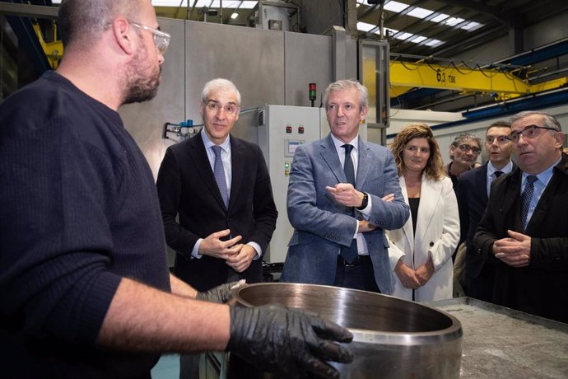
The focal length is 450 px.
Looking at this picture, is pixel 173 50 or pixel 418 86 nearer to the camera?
pixel 173 50

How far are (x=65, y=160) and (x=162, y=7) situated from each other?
28.7 feet

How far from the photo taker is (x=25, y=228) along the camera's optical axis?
631 millimetres

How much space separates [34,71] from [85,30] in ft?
14.9

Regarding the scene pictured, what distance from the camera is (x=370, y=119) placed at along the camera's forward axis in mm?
4426

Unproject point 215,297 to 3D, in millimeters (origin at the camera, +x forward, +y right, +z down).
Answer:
(1139, -173, 272)

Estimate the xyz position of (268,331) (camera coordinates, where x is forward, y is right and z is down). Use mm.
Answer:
(696, -23, 218)

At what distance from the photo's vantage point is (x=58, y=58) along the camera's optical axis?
398 cm

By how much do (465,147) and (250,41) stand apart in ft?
7.17

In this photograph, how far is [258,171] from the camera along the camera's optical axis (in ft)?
6.87

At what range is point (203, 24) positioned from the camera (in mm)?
4145

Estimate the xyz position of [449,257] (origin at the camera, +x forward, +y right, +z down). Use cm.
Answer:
(224, 82, 34)

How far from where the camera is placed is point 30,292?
623 mm

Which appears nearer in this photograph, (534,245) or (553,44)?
(534,245)

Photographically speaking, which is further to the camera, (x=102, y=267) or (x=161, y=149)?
(x=161, y=149)

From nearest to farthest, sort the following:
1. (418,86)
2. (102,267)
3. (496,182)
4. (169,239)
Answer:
(102,267), (169,239), (496,182), (418,86)

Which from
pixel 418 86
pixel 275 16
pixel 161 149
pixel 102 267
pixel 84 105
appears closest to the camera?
pixel 102 267

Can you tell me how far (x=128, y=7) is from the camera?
91 centimetres

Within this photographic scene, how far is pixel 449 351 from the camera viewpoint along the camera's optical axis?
0.76 metres

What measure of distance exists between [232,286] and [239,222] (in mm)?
789

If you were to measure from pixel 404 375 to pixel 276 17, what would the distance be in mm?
4726

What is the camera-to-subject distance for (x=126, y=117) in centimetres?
382

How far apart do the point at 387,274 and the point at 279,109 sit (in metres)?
2.32
